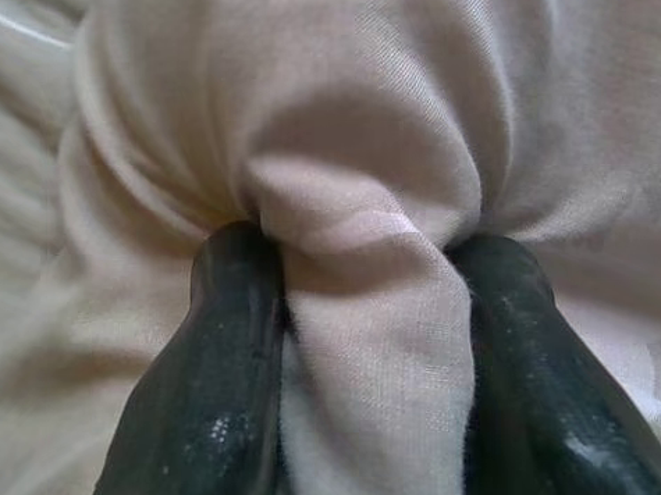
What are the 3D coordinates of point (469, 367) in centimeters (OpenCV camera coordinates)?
(1.6, 1.4, 6.5)

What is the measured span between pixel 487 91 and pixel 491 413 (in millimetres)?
40

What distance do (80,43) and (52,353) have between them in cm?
6.5

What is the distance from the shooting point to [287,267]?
3.05 inches

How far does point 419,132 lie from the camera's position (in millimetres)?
69

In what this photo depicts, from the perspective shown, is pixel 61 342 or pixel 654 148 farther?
pixel 61 342

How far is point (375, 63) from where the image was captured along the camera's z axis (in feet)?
0.217

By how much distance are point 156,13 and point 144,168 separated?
0.102ft

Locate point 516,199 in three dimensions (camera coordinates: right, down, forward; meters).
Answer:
(0.029, -0.007, 0.086)

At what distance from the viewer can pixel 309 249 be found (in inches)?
2.84

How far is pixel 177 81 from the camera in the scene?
8.5cm

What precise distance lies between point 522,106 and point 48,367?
0.321 ft

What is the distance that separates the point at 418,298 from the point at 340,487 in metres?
0.023

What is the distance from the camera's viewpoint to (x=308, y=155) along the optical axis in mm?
71

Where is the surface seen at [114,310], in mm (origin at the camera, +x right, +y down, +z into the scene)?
(-41, 12, 105)

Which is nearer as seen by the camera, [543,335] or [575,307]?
[543,335]

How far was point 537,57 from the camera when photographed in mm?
77

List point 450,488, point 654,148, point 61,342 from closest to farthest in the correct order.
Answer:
point 450,488
point 654,148
point 61,342

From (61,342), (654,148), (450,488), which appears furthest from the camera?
(61,342)

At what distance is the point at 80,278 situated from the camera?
11.0cm

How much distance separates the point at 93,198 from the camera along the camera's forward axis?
0.371 ft

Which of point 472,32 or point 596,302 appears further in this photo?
point 596,302
